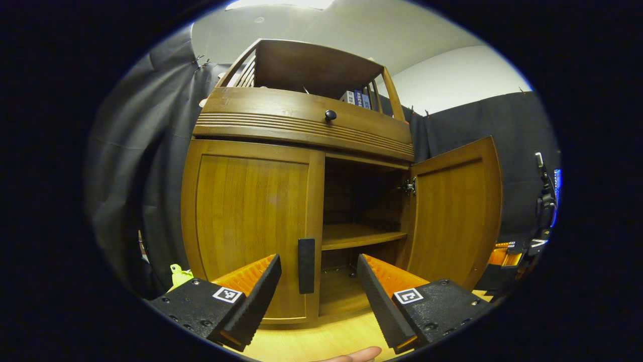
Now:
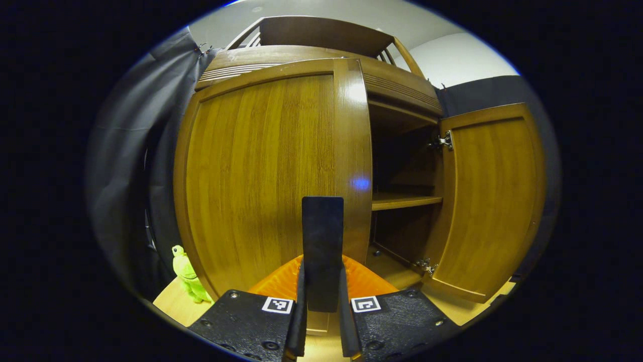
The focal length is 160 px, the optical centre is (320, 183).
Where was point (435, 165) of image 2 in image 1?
[401, 205]
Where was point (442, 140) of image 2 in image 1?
[409, 184]
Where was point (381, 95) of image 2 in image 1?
[355, 150]
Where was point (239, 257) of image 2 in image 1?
hidden
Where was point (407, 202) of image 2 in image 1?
[370, 241]
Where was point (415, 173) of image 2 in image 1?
[384, 210]
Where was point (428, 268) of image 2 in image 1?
hidden
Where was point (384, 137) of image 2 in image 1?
[359, 175]
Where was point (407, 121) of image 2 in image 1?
[379, 168]
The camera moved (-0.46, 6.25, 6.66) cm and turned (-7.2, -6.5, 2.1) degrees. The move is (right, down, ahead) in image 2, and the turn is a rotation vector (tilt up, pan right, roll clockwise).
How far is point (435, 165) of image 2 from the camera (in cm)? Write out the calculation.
In image 1: (401, 205)
Lens distortion: too large to triangulate
Depth by eye ≈ 31.6 cm
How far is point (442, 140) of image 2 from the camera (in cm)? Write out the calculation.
In image 1: (409, 184)
Lens distortion: too large to triangulate
Depth by eye ≈ 27.7 cm
